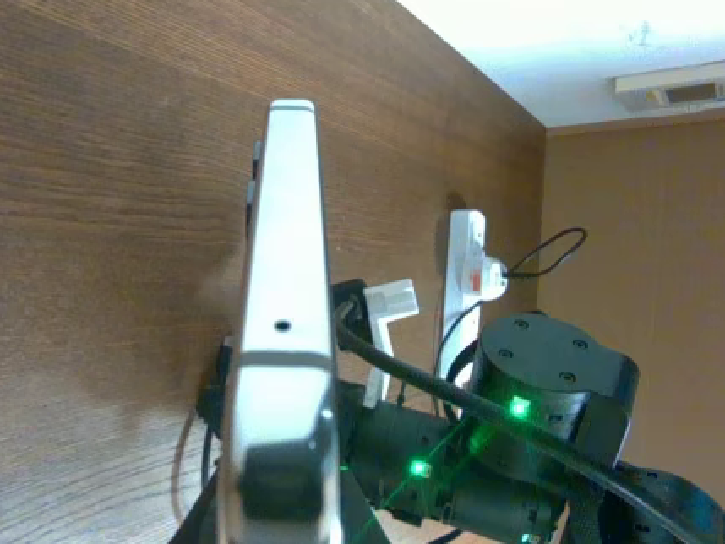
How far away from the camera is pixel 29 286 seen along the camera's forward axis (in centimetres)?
25.7

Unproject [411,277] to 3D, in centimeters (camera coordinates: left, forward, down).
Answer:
(-5.1, 61.0, 0.6)

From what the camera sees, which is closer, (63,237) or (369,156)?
(63,237)

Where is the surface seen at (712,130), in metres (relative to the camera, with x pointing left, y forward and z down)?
(-0.542, 0.925, -0.221)

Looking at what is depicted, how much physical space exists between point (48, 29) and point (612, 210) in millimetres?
933

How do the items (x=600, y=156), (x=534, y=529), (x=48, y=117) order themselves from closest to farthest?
(x=48, y=117)
(x=534, y=529)
(x=600, y=156)

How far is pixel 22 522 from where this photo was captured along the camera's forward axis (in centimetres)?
25.7

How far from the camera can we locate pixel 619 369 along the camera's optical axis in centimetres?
25.9

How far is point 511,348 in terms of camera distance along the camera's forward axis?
0.264 meters

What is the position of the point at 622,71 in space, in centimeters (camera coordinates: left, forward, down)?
(-33.4, 75.3, -26.0)

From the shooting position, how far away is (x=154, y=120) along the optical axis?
318 millimetres

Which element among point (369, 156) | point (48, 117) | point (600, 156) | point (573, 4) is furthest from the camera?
point (600, 156)

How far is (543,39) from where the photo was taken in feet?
2.145

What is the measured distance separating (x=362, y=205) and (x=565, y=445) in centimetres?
31.6

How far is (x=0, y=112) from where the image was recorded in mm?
242

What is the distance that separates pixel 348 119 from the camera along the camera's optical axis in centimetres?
49.4

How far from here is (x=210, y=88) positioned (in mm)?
354

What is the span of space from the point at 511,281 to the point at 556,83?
0.982 feet

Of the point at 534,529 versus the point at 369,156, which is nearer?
the point at 534,529

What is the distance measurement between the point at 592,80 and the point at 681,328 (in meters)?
0.419

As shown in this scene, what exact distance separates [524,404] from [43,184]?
0.254 metres

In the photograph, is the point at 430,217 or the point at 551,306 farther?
the point at 551,306

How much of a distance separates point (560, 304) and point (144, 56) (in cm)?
87.9
